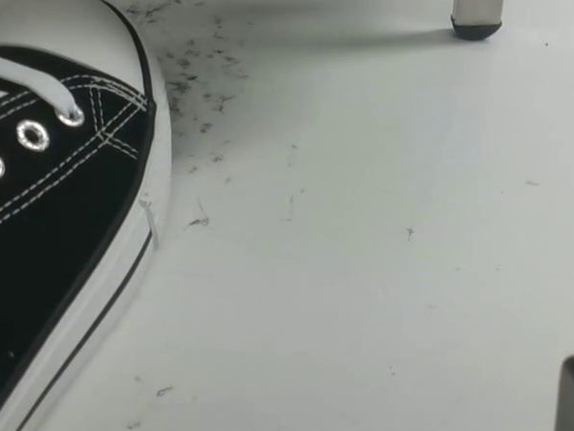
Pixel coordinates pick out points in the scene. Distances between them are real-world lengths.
Input: Kindly provide the distance between the spot at pixel (193, 173) and the spot at pixel (463, 398).
Output: The spot at pixel (463, 398) lies at a distance from the spot at pixel (193, 173) of about 0.130 m.
Input: From the camera's point of view, is the spot at pixel (463, 398) more than 0.6 m away? Return a boolean.
Output: False
Input: Depth of the spot at pixel (98, 223) from the viewer?
Output: The spot at pixel (98, 223) sits 0.260 m from the camera.
